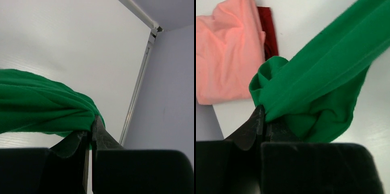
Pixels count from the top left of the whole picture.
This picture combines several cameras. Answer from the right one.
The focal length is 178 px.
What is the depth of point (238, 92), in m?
0.416
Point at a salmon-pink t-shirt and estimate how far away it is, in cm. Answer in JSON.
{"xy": [219, 57], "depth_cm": 44.3}
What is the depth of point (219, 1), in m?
0.492
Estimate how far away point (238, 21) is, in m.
0.411
